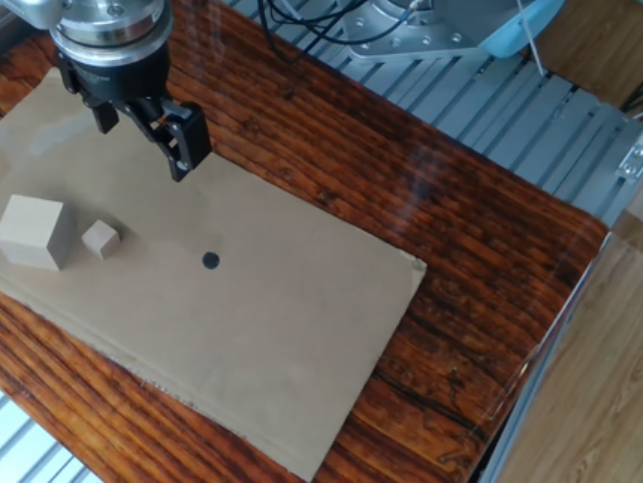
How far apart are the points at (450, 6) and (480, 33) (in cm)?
5.5
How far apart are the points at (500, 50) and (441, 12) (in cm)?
10.0
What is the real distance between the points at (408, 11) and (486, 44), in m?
0.146
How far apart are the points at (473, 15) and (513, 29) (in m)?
0.057
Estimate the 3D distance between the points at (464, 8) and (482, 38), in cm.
4.5
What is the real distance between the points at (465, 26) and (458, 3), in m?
0.031
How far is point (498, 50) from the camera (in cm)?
88.8
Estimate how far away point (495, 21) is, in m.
0.866
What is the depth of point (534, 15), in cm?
84.3
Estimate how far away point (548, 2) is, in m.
0.840
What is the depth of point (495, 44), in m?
0.883
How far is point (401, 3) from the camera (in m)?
0.988
